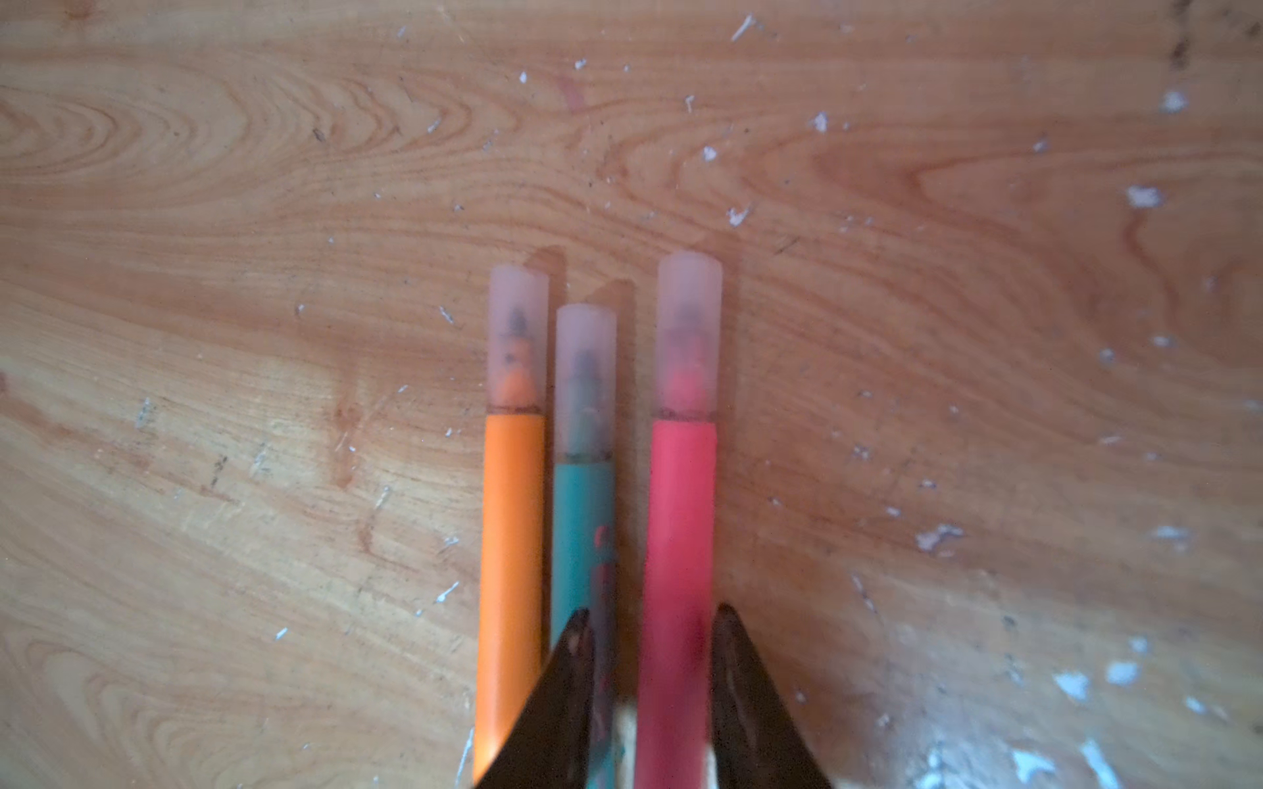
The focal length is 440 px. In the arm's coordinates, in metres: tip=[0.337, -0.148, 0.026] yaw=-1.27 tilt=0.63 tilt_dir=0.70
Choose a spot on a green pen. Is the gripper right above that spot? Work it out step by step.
Green pen: pixel (585, 321)
Spot straight below the gripper: (642, 629)
Error right in the picture ~ -0.013 m
Error up in the picture ~ 0.065 m
Picture right, in the arm's axes = (cos(yaw), sin(yaw)) = (cos(-1.27), sin(-1.27)) = (0.296, -0.955)
Picture up, in the arm's axes = (-sin(yaw), cos(yaw)) = (0.955, 0.296)
Move = error right * picture right + error up * picture up = -0.013 * (0.296, -0.955) + 0.065 * (0.955, 0.296) = (0.058, 0.032) m
New position = tip + move = (0.337, -0.148) + (0.058, 0.032) = (0.395, -0.116) m
Distance to move = sqrt(0.058**2 + 0.032**2) = 0.066 m
Lined up (within 0.02 m)? 0.066 >= 0.02, so no
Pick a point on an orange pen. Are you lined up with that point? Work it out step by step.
Orange pen: pixel (510, 596)
Spot straight below the gripper: (642, 629)
Error right in the picture ~ -0.033 m
Error up in the picture ~ 0.004 m
Picture right, in the arm's axes = (cos(yaw), sin(yaw)) = (cos(-1.27), sin(-1.27)) = (0.296, -0.955)
Picture up, in the arm's axes = (-sin(yaw), cos(yaw)) = (0.955, 0.296)
Move = error right * picture right + error up * picture up = -0.033 * (0.296, -0.955) + 0.004 * (0.955, 0.296) = (-0.006, 0.033) m
New position = tip + move = (0.337, -0.148) + (-0.006, 0.033) = (0.331, -0.115) m
Distance to move = sqrt((-0.006)**2 + 0.033**2) = 0.034 m
Lined up (within 0.02 m)? 0.034 >= 0.02, so no
